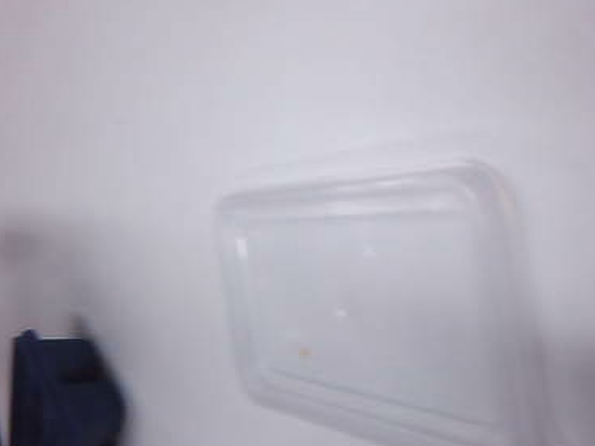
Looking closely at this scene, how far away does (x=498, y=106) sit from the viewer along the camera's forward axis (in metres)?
0.155

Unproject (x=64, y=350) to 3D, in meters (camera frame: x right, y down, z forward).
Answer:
(-0.117, 0.065, 0.376)

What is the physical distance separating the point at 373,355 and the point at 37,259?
0.292 meters

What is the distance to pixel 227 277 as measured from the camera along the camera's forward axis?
26.0cm

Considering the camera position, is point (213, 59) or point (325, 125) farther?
point (213, 59)

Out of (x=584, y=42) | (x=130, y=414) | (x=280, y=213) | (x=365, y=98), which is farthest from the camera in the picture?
(x=130, y=414)

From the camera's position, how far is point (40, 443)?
369 millimetres

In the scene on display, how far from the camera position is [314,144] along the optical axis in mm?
208

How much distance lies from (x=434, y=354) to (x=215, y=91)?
4.71 inches

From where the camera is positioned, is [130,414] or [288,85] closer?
[288,85]

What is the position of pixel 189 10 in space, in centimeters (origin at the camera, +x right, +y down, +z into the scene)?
(-3.7, -7.3, 25.3)

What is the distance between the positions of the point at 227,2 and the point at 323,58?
0.051 meters

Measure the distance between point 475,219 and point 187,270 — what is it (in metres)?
0.147

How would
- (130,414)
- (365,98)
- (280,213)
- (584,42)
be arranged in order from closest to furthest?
(584,42), (365,98), (280,213), (130,414)

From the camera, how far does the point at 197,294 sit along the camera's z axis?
28.0 centimetres

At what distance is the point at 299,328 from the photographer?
0.228m

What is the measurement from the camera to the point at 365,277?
7.82 inches

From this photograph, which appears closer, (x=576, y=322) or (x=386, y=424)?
(x=576, y=322)

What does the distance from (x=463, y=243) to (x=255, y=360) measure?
109mm

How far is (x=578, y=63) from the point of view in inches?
5.45

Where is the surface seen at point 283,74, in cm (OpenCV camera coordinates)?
(-0.4, -4.4, 21.5)

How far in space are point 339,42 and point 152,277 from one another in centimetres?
15.5

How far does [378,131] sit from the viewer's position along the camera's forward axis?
18.6cm
